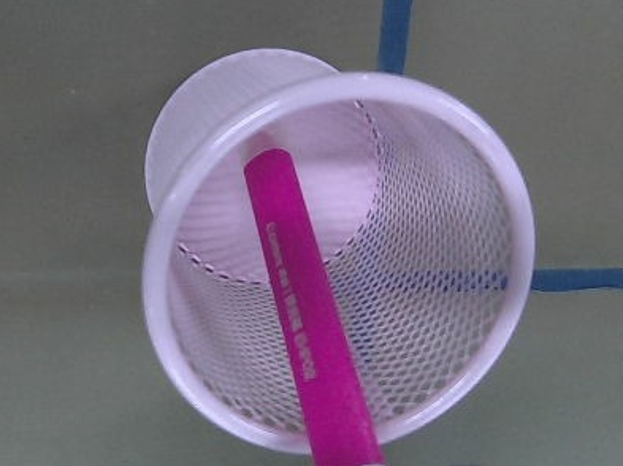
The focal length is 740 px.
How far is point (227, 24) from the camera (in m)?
0.232
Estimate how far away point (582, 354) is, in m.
0.316
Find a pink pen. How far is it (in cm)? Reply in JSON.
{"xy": [336, 414], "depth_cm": 16.9}
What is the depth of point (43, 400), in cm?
26.1
